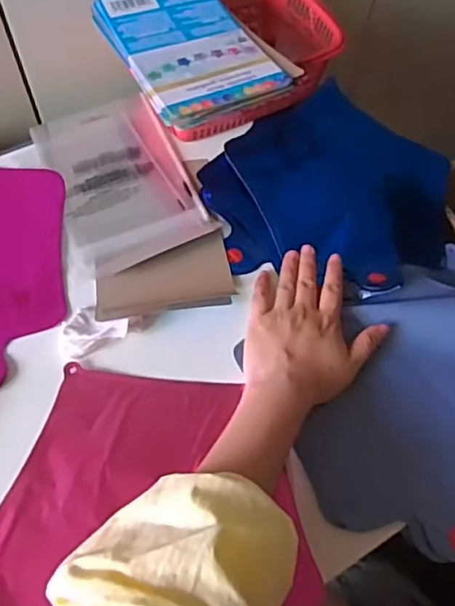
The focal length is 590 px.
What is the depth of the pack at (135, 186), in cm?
57.2
